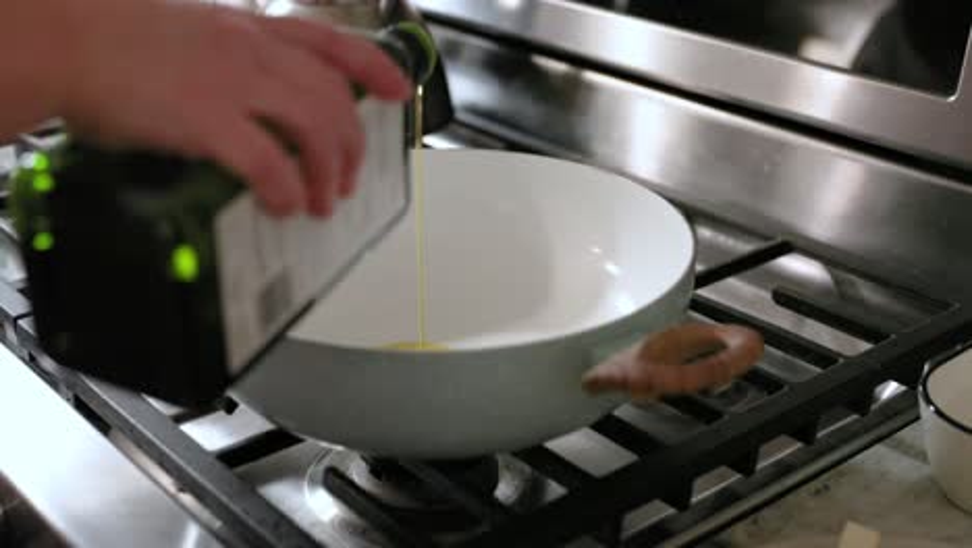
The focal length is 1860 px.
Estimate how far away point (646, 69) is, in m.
1.316
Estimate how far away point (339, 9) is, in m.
1.293
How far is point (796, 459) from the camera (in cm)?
102.6
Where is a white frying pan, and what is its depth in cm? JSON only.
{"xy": [499, 316], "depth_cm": 113.8}
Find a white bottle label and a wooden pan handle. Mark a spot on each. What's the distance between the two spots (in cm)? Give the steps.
White bottle label: at (306, 241), depth ≈ 81.4 cm
Wooden pan handle: at (678, 362), depth ≈ 89.5 cm
Gap across the image ≈ 18.0 cm
Depth gap = 89.5 - 81.4 = 8.1 cm
Distance = sqrt(gap across the image^2 + depth gap^2) = sqrt(18.0^2 + 8.1^2) = 19.7 cm
